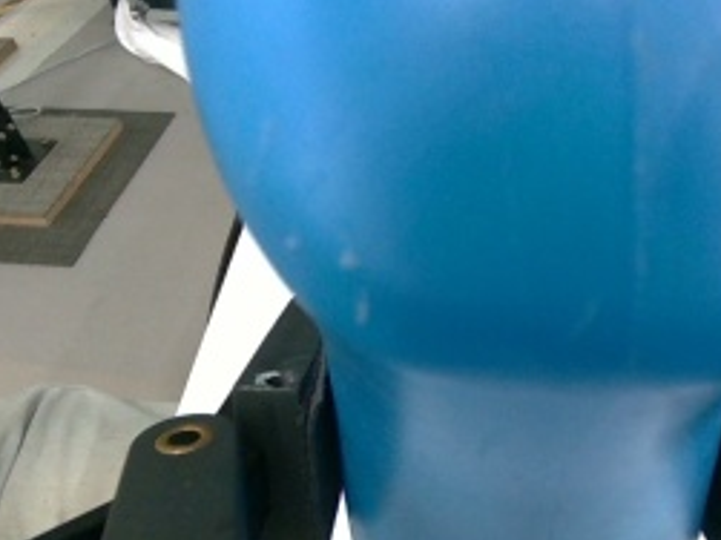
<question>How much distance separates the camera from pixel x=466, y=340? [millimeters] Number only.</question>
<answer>47</answer>
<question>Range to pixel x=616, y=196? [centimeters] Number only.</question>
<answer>4.1</answer>
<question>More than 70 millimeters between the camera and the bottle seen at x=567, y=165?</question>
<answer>no</answer>
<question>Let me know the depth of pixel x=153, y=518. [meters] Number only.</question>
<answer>0.058</answer>
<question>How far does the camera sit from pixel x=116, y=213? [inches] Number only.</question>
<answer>60.1</answer>
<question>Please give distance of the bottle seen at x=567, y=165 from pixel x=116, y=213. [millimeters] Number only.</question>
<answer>1596</answer>
